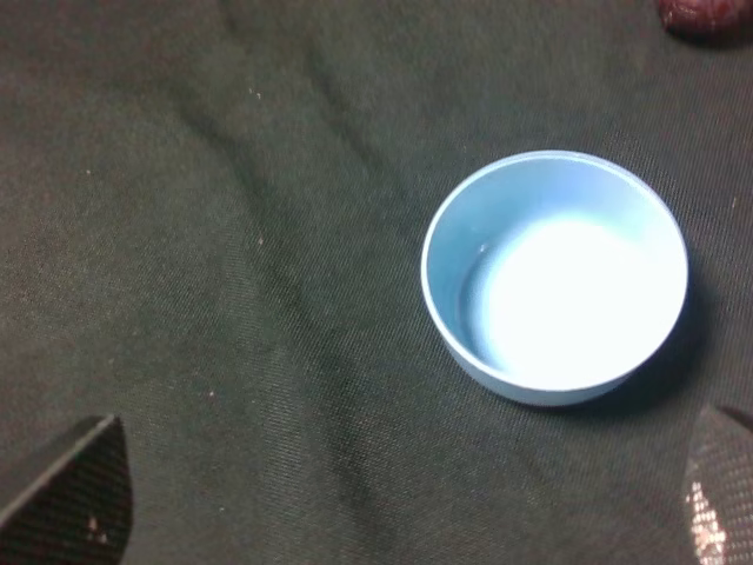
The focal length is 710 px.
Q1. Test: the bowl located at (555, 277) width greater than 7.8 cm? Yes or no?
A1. yes

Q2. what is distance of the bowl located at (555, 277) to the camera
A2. 36.7 cm

